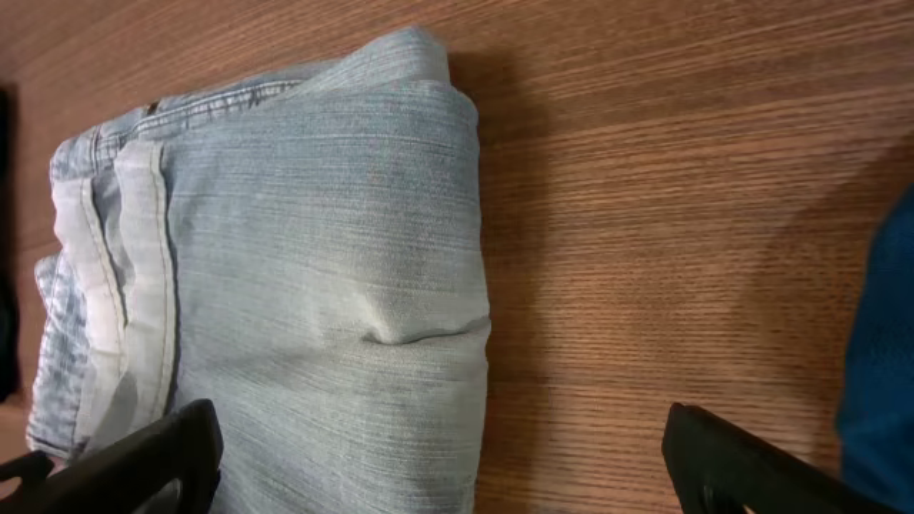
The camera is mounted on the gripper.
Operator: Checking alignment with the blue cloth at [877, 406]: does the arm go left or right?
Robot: Right!
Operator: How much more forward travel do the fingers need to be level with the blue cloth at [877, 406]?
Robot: The blue cloth at [877, 406]: 3.0 centimeters.
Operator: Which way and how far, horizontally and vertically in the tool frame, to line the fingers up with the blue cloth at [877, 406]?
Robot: You'd move 12.1 centimeters to the right and 2.2 centimeters down.
